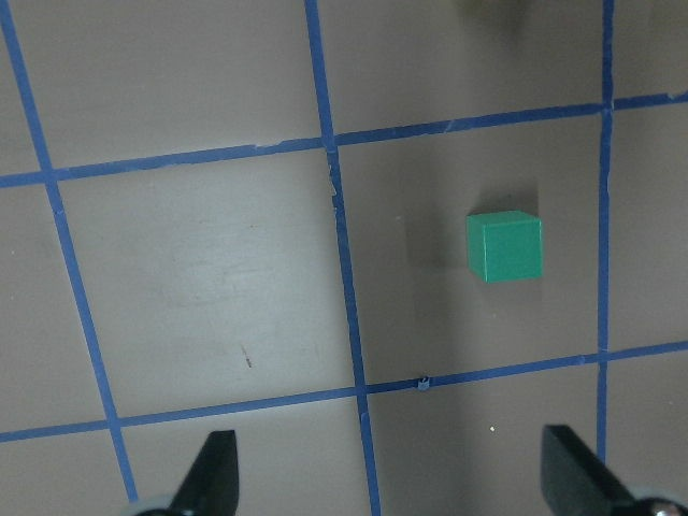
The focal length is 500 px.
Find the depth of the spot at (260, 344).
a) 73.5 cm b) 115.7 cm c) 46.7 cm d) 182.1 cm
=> c
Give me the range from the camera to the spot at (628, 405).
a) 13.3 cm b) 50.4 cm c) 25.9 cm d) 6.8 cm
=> b
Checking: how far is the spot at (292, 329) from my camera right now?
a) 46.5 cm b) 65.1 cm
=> a
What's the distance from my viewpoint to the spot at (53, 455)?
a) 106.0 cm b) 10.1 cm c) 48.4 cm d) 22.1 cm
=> c
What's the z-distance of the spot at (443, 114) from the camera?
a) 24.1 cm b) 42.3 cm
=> b
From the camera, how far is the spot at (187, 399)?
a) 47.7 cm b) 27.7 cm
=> a
